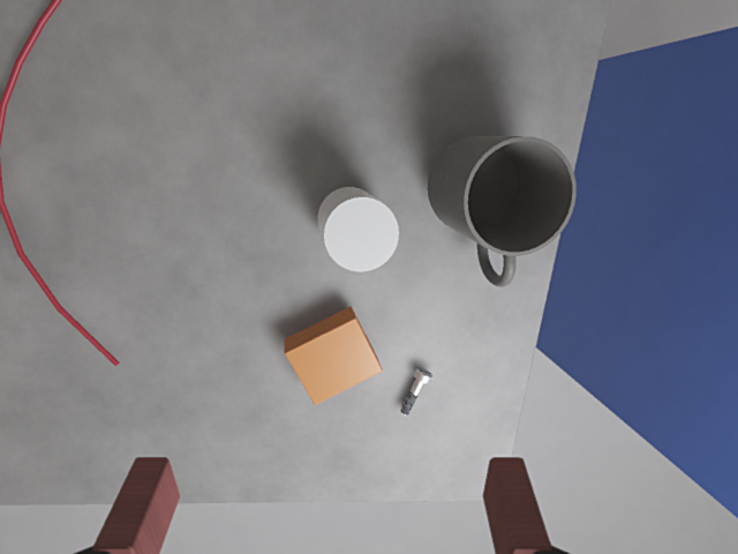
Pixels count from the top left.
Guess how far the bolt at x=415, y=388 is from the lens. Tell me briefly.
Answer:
49.6 cm, roughly.
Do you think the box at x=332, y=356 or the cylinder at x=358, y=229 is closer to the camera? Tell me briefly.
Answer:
The cylinder is in front.
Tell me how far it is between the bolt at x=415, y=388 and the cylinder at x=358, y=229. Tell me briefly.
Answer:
I'd say 19.7 cm.
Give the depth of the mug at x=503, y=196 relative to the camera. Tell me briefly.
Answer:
About 46.7 cm.
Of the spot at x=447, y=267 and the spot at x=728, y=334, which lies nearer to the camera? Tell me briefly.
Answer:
The spot at x=447, y=267 is closer to the camera.
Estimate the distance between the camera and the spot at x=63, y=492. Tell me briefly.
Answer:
48.1 cm.
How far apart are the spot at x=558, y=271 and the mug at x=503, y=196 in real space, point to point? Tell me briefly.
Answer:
That's roughly 62.5 cm.
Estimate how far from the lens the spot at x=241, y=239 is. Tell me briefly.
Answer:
It's about 44.3 cm away.
